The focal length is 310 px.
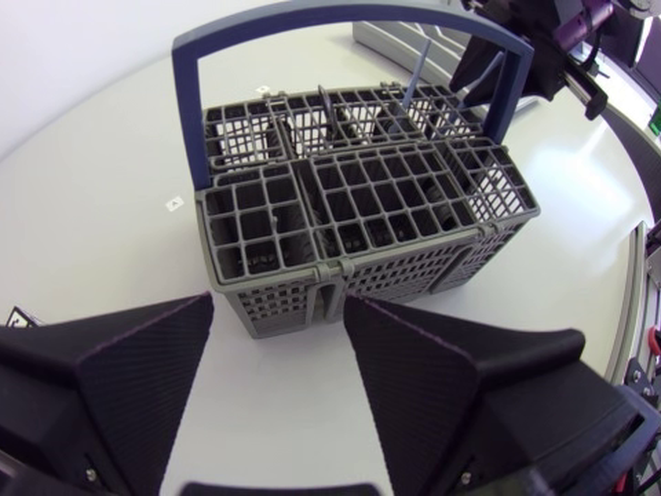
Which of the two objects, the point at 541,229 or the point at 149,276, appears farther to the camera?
the point at 541,229

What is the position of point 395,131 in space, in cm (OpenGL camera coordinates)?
(5.0, 8.4, -21.6)

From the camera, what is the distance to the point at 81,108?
0.38 meters

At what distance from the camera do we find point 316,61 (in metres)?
0.47

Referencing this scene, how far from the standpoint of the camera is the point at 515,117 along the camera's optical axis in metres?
0.45

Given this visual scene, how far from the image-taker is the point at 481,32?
0.410 ft

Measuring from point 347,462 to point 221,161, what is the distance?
23.8cm

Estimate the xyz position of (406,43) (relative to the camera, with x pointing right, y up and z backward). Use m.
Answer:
(0.167, 0.392, -0.507)

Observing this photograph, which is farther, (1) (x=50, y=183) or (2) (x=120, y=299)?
(1) (x=50, y=183)

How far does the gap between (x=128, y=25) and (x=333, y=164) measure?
543mm

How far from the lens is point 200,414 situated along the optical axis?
0.21 metres

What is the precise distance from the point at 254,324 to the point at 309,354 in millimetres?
61

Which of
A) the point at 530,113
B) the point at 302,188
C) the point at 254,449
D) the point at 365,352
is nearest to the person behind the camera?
the point at 365,352

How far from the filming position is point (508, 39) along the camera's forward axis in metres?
0.13

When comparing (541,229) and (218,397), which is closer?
(218,397)

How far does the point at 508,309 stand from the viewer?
276mm

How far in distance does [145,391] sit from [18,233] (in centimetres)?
41.4

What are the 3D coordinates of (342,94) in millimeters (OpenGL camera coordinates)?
(12, 118, -221)

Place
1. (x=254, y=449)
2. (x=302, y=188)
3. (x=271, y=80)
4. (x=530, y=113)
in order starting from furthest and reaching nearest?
(x=530, y=113) > (x=271, y=80) > (x=254, y=449) > (x=302, y=188)

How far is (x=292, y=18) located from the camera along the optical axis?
0.11 m

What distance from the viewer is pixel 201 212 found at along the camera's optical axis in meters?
0.16

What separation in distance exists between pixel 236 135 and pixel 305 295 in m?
0.11

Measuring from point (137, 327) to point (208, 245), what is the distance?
0.328ft
